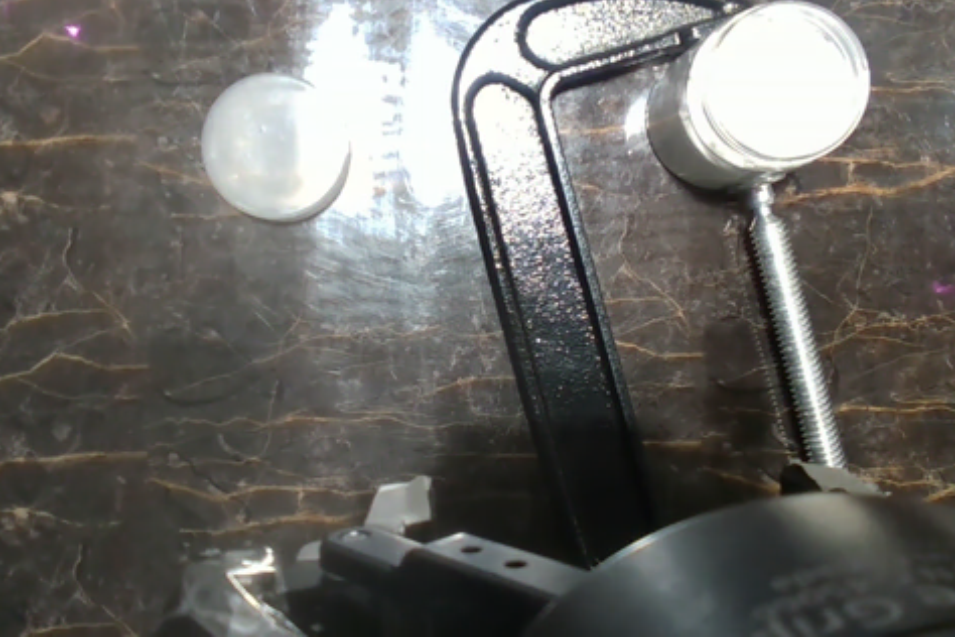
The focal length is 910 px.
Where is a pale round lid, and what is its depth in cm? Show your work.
Position in the image: (275, 136)
Edges: (202, 133), (346, 161)
Size in pixels = √((346 − 202)² + (161 − 133)²) = 147 px
True size ≈ 6.4 cm
Depth = focal length × true size / size in pixels = 910 × 6.4 / 147 = 39.6 cm
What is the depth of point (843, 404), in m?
0.424
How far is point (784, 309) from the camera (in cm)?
40.9
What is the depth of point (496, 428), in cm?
42.6
